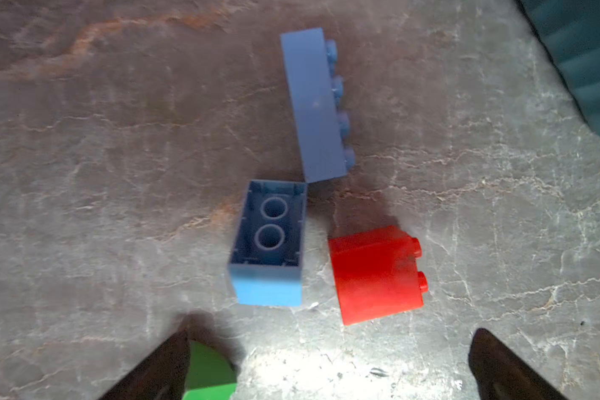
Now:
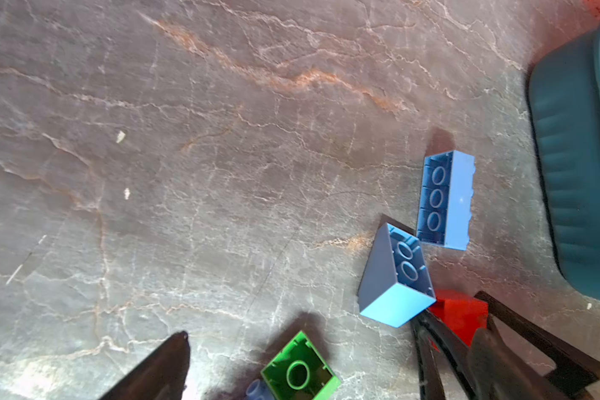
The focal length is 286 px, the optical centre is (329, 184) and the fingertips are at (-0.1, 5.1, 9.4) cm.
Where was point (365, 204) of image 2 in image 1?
[218, 162]
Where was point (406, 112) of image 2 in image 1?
[239, 14]
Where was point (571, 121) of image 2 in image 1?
out of view
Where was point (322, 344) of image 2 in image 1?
[216, 341]
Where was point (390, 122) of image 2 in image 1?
[218, 40]
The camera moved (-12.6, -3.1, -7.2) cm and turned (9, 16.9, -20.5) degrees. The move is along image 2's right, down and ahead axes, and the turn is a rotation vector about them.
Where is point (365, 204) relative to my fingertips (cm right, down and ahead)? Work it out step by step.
Match in image 1: (218, 162)
Lens distortion: small
Without the rotation = (218, 162) rotated by (-9, -16.9, 20.5) degrees = (119, 146)
Disparity in x = 119 − 365 = -246 px
Pixels from centre = 119 − 329 = -210 px
Depth = (focal length × move right − pixels from centre × move ahead) ÷ disparity = (286 × (-12.6) − (-210) × (-7.2)) ÷ (-246) = (-3603.6 − 1512) ÷ (-246) = -5115.6 ÷ (-246) = 20.8 cm
Right of the camera ≈ 2.6 cm
Down from the camera ≈ 1.3 cm
From the fingertips = (right, down, depth) − fingertips = (2.6, 1.3, 20.8) − (-0.1, 5.1, 9.4) = (2.7, -3.8, 11.4) cm
Between the fingers? no
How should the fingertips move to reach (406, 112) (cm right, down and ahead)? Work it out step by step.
Match in image 1: (239, 14)
Lens distortion: small
Without the rotation = (239, 14) rotated by (-9, -16.9, 20.5) degrees = (212, 20)
Disparity in x = 212 − 406 = -194 px
Pixels from centre = 212 − 329 = -117 px
Depth = (focal length × move right − pixels from centre × move ahead) ÷ disparity = (286 × (-12.6) − (-117) × (-7.2)) ÷ (-194) = (-3603.6 − 842.4) ÷ (-194) = -4446 ÷ (-194) = 22.9 cm
Right of the camera ≈ 6.2 cm
Down from the camera ≈ -5.4 cm
From the fingertips = (right, down, depth) − fingertips = (6.2, -5.4, 22.9) − (-0.1, 5.1, 9.4) = (6.3, -10.5, 13.5) cm
Between the fingers? no
